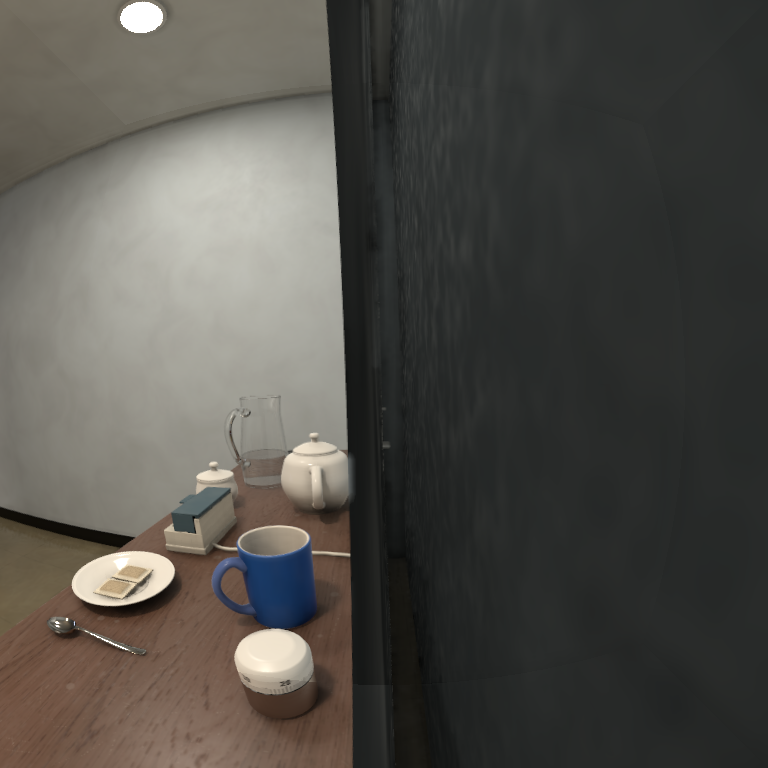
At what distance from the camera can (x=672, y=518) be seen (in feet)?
0.328

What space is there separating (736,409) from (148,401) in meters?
2.264

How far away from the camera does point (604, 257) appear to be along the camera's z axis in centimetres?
14.1

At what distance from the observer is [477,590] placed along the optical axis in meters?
0.376

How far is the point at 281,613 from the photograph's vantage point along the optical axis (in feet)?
1.101

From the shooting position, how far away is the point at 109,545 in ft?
6.167

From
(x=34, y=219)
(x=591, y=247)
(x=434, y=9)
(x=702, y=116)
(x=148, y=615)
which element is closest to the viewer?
(x=702, y=116)

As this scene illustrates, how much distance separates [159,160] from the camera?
178.0 cm

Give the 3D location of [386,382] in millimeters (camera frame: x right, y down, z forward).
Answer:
(13, -8, 1953)

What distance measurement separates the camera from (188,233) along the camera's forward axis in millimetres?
1807

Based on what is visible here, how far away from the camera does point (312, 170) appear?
1797mm

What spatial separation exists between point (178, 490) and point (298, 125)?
2.158 meters

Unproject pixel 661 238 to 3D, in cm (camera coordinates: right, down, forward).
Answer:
(9.6, -5.0, 10.1)

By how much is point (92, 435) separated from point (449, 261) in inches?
92.88

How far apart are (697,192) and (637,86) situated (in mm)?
53

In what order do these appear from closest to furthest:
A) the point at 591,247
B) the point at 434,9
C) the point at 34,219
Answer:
the point at 591,247
the point at 434,9
the point at 34,219

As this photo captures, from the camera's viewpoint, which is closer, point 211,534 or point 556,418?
point 556,418

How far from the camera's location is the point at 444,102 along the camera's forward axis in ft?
1.381

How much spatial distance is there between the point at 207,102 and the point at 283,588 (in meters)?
2.493

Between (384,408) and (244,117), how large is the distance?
2.018m

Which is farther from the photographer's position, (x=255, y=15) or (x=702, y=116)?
(x=255, y=15)

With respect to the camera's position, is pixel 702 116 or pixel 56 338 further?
pixel 56 338

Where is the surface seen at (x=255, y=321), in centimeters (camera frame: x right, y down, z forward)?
(-64.5, -31.4, 183.4)
